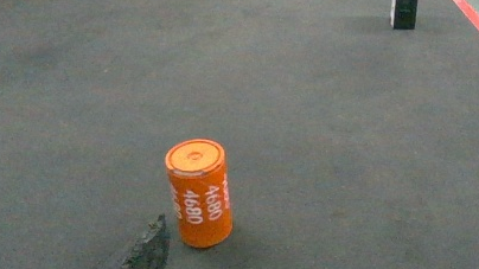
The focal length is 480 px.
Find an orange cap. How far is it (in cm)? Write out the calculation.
Position in the image: (198, 191)
Opposite edges: (191, 140), (214, 246)
Apparent size = √((214 - 191)² + (246 - 140)²) = 108 px
Physical size ≈ 9.0 cm
Depth = focal length · physical size / apparent size = 480 · 9.0 / 108 = 40.0 cm
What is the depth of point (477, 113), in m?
0.622
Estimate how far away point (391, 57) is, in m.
0.782
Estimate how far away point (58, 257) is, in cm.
38.6
